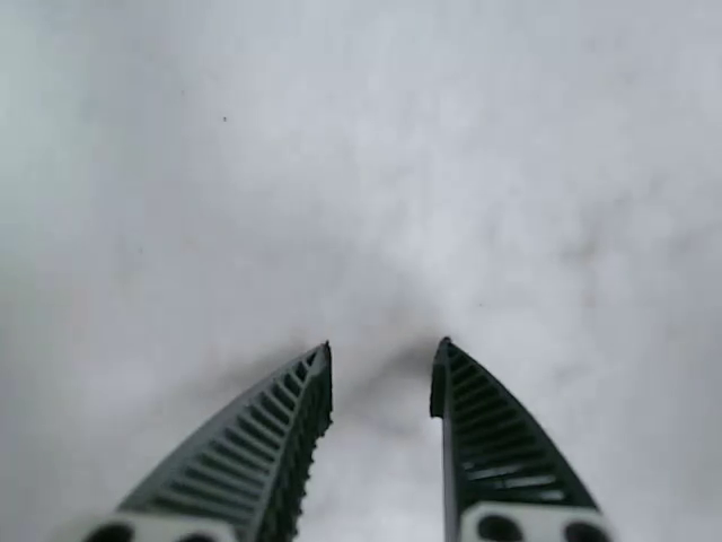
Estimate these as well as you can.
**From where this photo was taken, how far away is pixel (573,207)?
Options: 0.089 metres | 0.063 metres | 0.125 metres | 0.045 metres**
0.125 metres

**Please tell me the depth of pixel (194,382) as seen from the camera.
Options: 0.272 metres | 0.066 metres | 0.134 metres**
0.134 metres

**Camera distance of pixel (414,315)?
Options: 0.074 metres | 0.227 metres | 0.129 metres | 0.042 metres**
0.129 metres

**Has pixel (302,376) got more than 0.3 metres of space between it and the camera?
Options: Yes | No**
No

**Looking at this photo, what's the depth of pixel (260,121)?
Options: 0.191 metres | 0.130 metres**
0.130 metres

